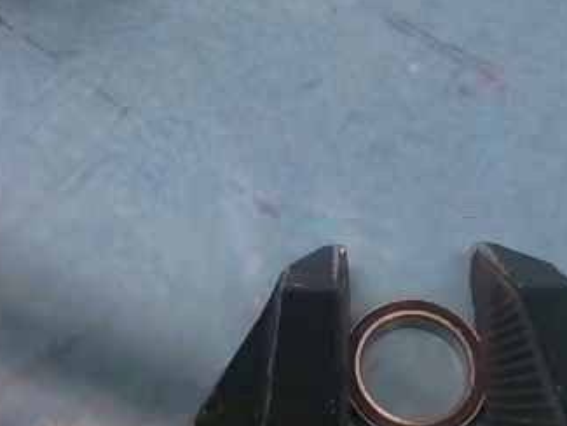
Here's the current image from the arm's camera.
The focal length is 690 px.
> Out of the spot at pixel [332, 177] and the spot at pixel [255, 11], which one is the farther away? Format: JSON
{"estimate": "spot at pixel [255, 11]"}
> Estimate depth: the spot at pixel [475, 388]. Answer in mm. Format: JSON
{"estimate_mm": 94}
> Which is closer to the camera if you compare the spot at pixel [225, 144] and the spot at pixel [524, 13]? Format: JSON
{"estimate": "spot at pixel [225, 144]"}
> Please tell me the depth of the spot at pixel [159, 67] as seen from the camera. Answer in mm. Format: JSON
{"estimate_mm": 135}
